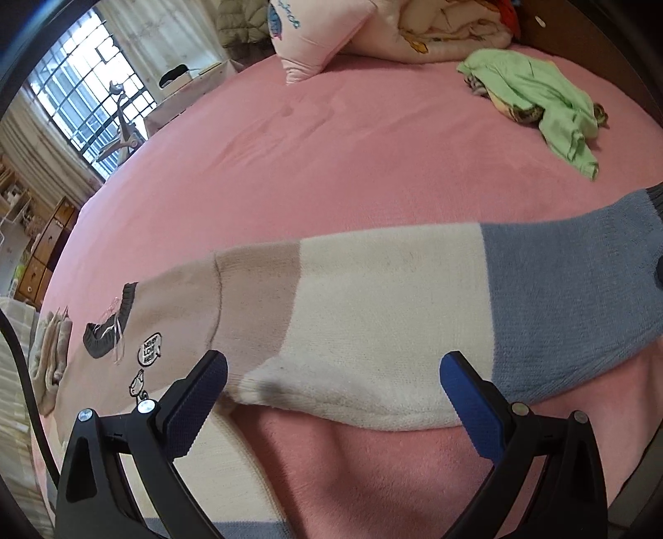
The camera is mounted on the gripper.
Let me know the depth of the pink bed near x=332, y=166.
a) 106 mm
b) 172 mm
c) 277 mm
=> c
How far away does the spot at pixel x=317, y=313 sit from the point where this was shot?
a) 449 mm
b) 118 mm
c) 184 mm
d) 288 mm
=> c
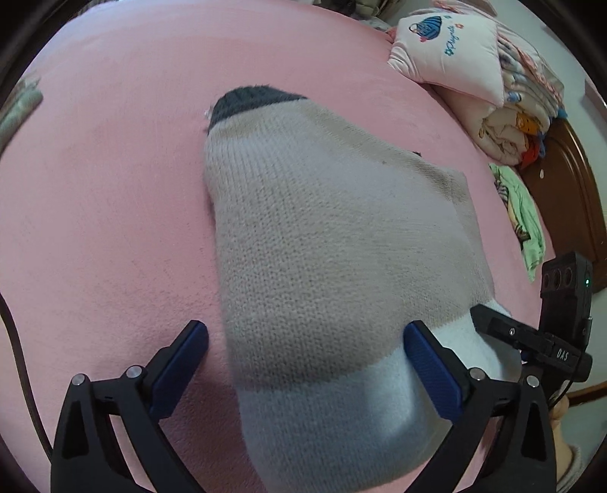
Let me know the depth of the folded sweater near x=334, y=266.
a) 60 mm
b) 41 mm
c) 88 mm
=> c
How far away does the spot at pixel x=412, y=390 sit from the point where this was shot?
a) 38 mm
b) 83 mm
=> b
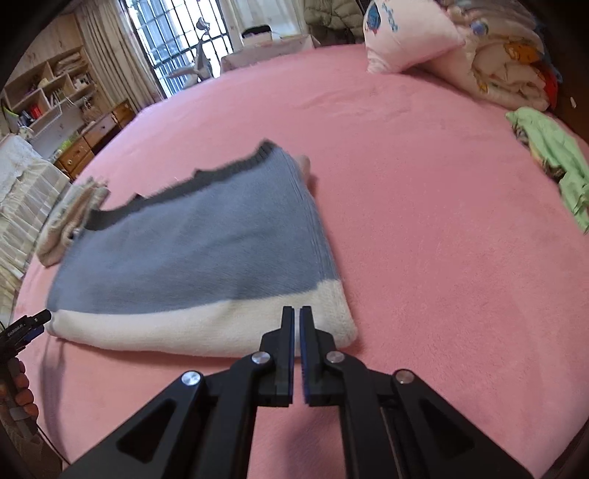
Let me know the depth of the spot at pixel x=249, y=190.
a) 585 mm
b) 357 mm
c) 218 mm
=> c
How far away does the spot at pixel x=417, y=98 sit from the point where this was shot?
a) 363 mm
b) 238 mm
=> a
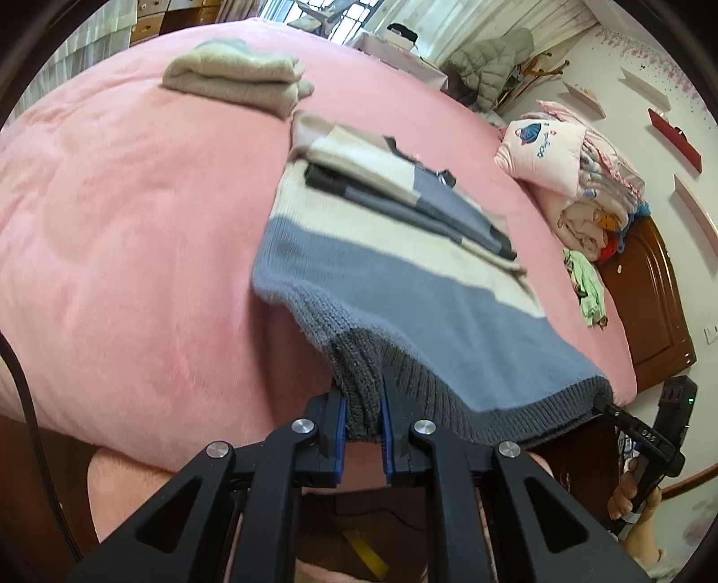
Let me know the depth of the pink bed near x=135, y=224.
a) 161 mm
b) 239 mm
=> a
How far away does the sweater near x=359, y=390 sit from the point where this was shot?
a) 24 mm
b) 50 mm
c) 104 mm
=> c
